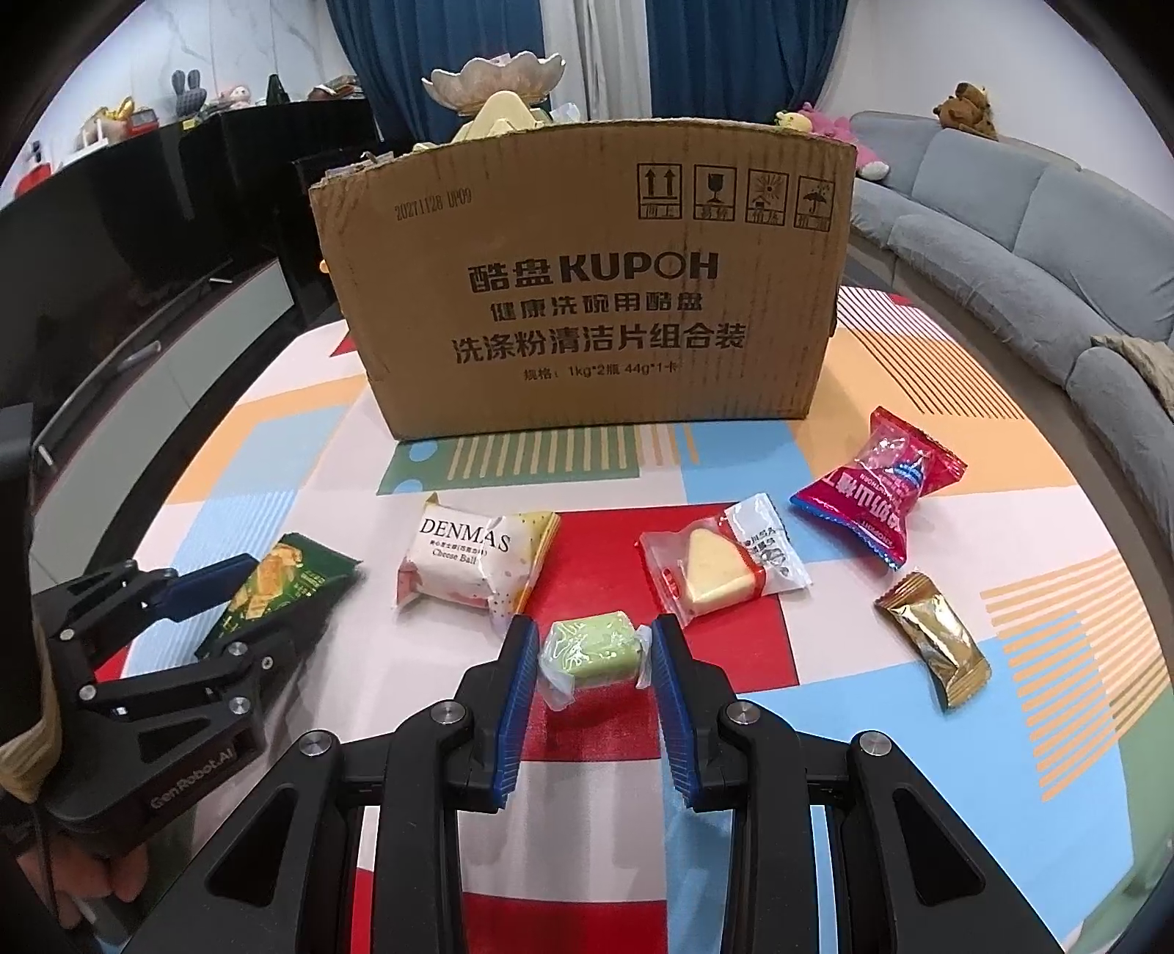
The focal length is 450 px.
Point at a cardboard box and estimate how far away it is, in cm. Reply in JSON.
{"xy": [588, 294], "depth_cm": 17.5}
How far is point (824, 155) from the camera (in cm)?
11.9
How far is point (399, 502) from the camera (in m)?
0.210
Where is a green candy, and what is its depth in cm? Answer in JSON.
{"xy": [591, 654], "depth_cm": 11.1}
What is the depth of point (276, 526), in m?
0.207
